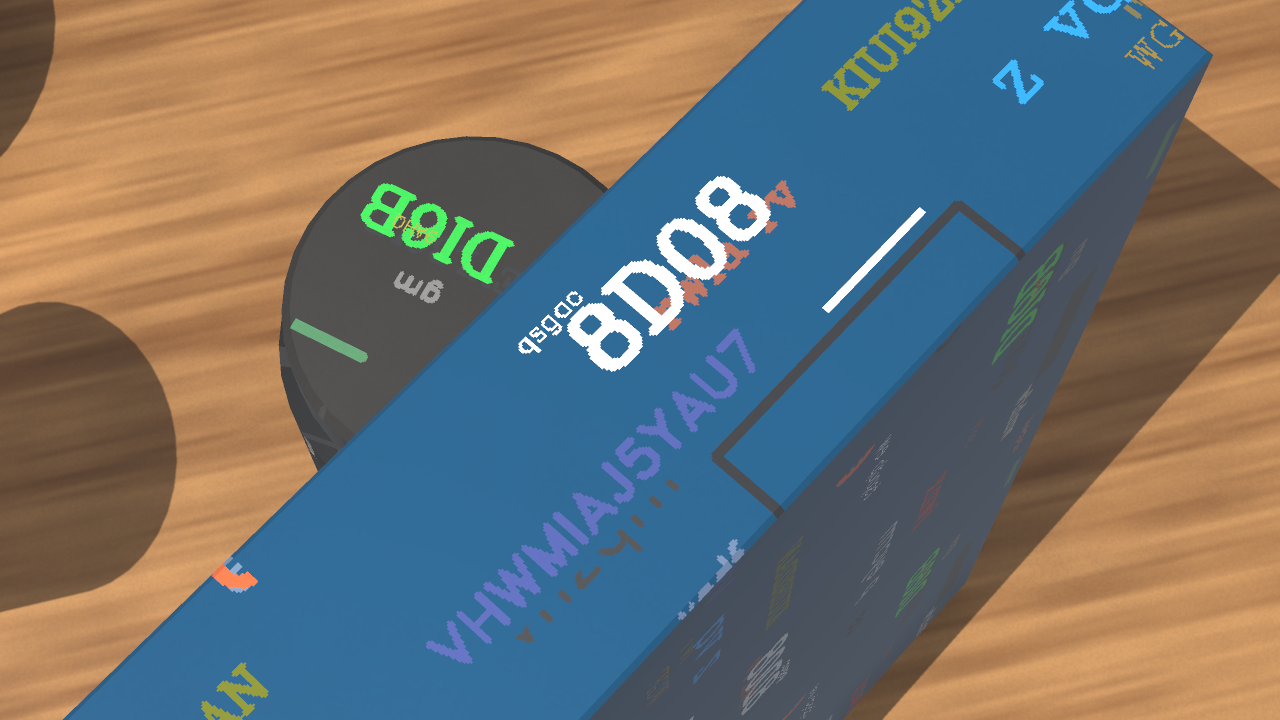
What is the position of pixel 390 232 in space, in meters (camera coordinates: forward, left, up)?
(0.465, 0.053, 0.027)

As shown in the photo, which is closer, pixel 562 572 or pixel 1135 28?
pixel 562 572

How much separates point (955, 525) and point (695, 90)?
0.658 ft

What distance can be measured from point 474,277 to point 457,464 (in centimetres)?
17.6

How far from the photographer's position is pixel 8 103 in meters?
0.615

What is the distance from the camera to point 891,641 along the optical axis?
512 millimetres

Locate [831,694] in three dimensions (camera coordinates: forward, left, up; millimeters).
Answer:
(486, -42, -74)

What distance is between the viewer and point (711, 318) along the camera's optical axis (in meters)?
0.296

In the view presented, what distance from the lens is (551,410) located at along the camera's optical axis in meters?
0.292

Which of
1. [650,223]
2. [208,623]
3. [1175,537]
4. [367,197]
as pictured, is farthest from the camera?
[1175,537]

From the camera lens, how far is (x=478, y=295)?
18.11 inches

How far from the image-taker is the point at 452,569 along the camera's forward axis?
11.16 inches

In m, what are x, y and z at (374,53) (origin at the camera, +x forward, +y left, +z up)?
(0.621, 0.075, 0.087)

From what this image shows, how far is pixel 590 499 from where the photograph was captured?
0.287m

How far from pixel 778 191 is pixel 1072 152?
41 millimetres

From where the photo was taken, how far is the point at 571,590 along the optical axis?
0.926ft

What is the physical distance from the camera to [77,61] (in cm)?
62.0

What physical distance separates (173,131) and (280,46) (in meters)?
0.039

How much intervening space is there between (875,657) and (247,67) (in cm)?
25.0

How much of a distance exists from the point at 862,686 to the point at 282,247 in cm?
19.9

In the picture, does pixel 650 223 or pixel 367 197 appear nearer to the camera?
pixel 650 223

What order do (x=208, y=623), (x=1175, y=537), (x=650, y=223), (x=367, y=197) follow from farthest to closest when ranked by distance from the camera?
(x=1175, y=537) → (x=367, y=197) → (x=650, y=223) → (x=208, y=623)
